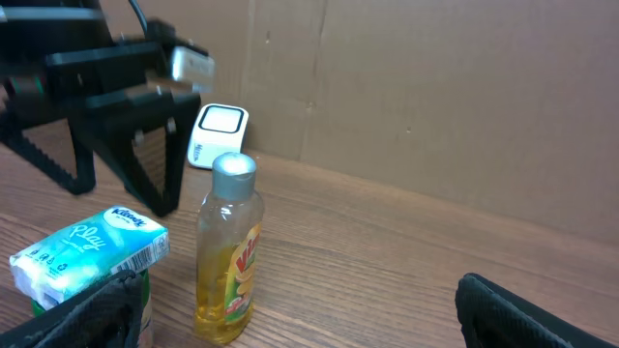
Please indicate whether the yellow bottle is to the right or left of the gripper jaws in the image.
Left

In the picture, is the mint-green packet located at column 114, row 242 further left or further right than the yellow bottle?
Left

